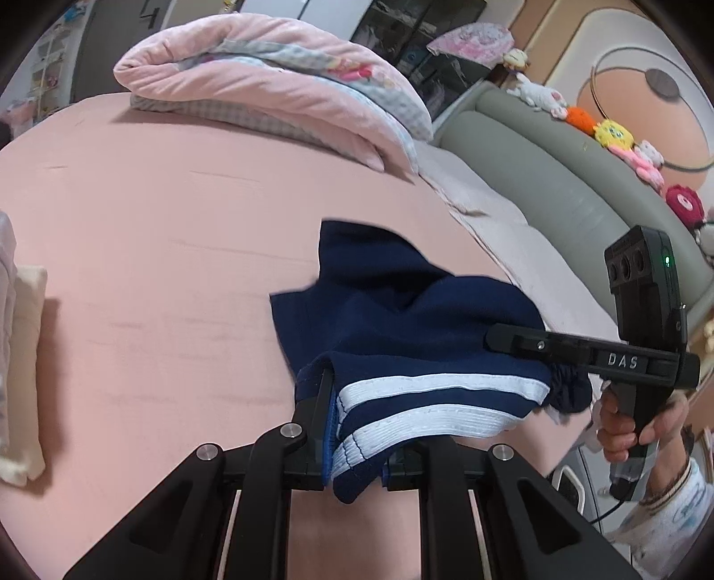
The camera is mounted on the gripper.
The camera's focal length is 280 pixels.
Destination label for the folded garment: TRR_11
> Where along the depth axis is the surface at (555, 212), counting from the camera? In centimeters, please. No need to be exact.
around 81 centimetres
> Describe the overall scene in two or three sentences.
A black gripper holds a dark navy cloth with white stripes above a bed covered in a pink sheet. On the right, a hand grips another black device that is also touching the cloth. A folded quilt lies at the far side of the bed, and small plush toys line the top of a padded grey-green headboard.
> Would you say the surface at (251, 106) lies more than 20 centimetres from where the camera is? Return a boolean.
true
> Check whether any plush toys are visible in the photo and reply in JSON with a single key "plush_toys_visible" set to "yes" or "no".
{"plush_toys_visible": "yes"}
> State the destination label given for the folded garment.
TRR_11
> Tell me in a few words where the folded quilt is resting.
On the pink bed
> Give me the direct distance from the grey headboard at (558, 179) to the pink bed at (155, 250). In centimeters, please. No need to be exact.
around 126 centimetres
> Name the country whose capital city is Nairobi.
Kenya
